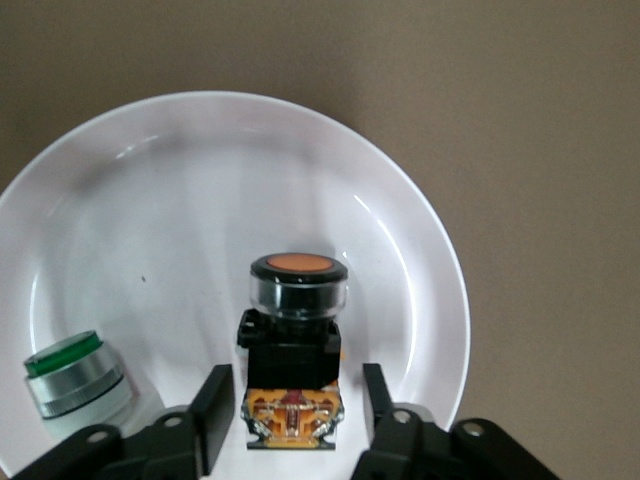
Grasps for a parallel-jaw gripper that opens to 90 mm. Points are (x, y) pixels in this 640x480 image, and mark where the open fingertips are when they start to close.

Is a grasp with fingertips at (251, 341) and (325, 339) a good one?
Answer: No

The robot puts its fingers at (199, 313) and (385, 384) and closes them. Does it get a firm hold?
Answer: Yes

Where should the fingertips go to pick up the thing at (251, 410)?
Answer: [[210, 341], [364, 343]]

